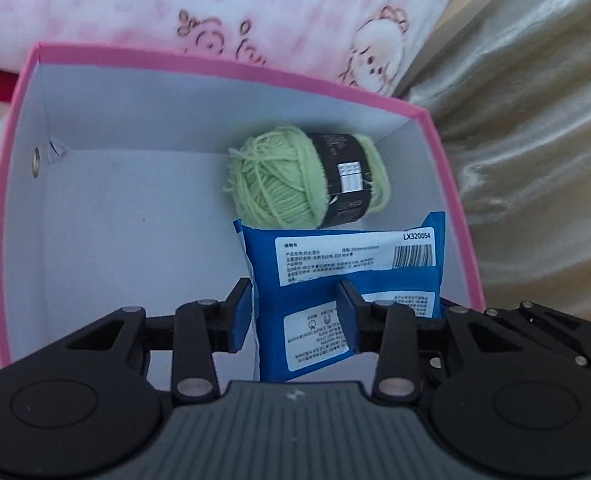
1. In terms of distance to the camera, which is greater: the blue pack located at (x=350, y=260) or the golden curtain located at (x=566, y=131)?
The golden curtain is farther.
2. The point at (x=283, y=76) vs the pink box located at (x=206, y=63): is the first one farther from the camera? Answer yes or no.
yes
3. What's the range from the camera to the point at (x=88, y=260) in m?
I'd estimate 0.197 m.
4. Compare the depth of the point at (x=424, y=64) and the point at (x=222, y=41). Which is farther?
The point at (x=424, y=64) is the more distant one.
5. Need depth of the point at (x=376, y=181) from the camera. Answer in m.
Estimated at 0.251 m.
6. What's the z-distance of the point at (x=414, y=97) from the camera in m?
The point at (x=414, y=97) sits about 0.483 m away.
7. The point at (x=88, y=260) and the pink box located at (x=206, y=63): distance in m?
Close to 0.145 m.
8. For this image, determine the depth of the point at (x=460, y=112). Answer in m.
Depth: 0.502 m.
